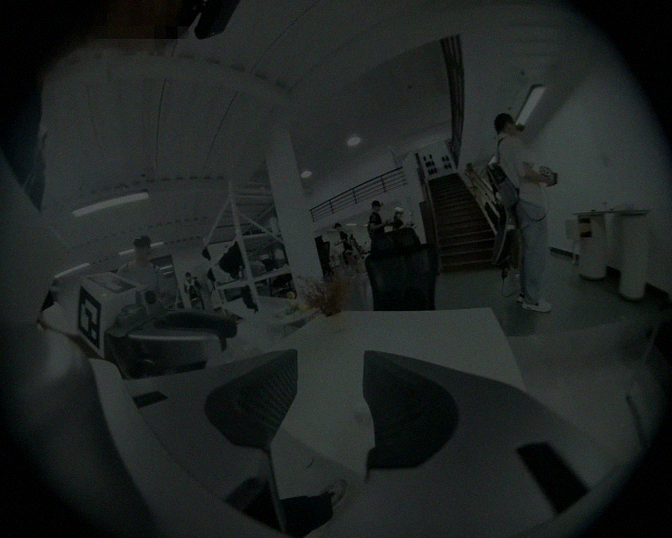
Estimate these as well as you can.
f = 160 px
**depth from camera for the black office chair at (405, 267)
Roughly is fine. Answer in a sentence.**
The black office chair at (405, 267) lies at roughly 988mm from the camera.

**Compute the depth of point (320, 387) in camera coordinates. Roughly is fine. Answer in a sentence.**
In this image, the depth of point (320, 387) is roughly 311mm.

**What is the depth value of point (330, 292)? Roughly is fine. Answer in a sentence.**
The distance between the lens and point (330, 292) is 569mm.

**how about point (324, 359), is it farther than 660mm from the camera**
no

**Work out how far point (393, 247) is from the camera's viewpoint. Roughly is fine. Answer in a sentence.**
Point (393, 247) lies at roughly 1010mm from the camera.

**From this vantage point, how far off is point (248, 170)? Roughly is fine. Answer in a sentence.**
Measured from the camera, point (248, 170) is 2029mm away.

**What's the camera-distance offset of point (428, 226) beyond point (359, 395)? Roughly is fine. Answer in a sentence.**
Compared with point (359, 395), point (428, 226) is farther from the lens by 2080mm.

